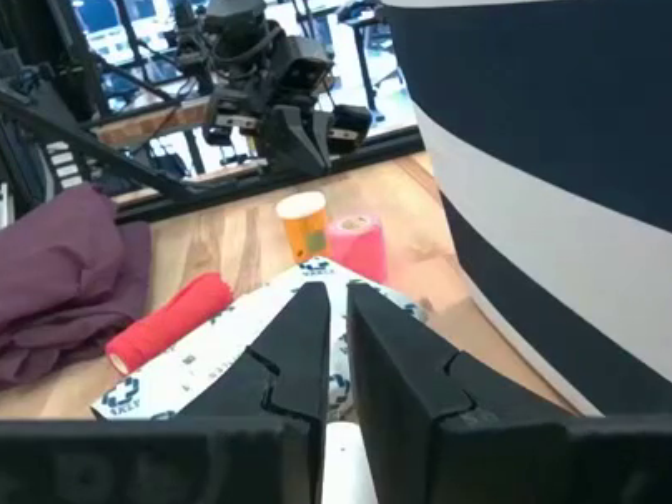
**Question:** Where would the red tape roll land, bottom or top, once the image is given a quarter-turn clockwise?
**Answer:** top

**Question:** In a list sorted by increasing x-coordinate, would an object exactly at the image centre come after or before the red tape roll?
**Answer:** after

**Question:** With sorted(objs, key=lambda o: o.x), would the maroon cloth @ (50, 295) appear after or before a detection at the image's centre column?
**Answer:** before

